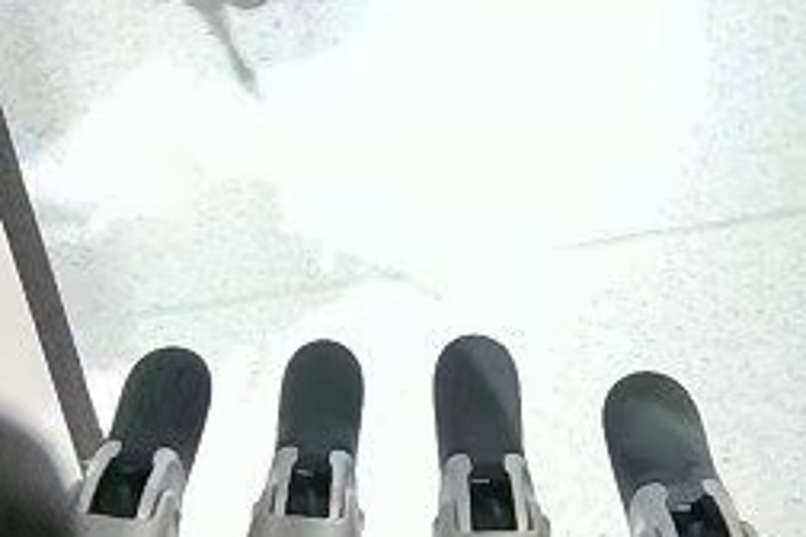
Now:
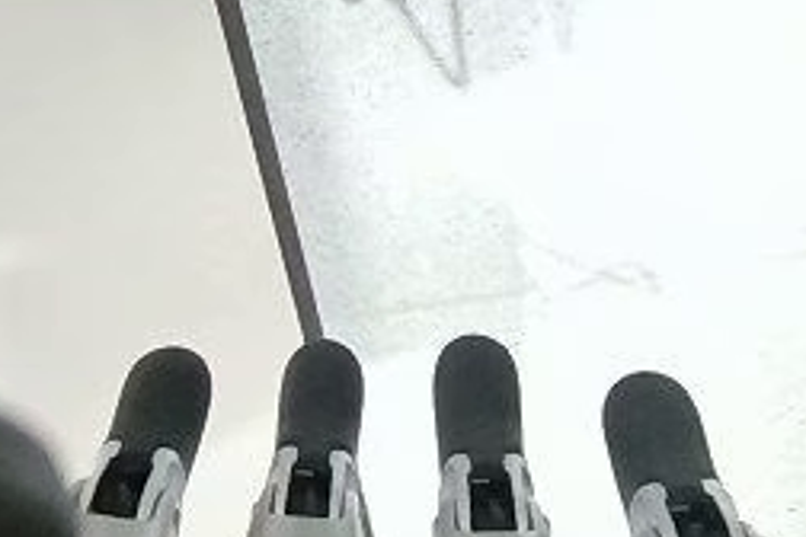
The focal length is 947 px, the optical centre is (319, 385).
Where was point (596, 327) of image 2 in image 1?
[348, 327]
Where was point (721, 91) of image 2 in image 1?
[451, 99]
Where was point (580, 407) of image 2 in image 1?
hidden
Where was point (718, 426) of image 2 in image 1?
hidden
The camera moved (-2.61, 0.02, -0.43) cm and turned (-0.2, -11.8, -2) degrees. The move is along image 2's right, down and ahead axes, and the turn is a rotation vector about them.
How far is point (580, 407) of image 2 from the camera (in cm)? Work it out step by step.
In image 1: hidden, so can't triangulate
Depth by eye ≈ 54.5 cm
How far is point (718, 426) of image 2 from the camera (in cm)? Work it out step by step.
In image 1: hidden, so can't triangulate
Depth by eye ≈ 53.4 cm
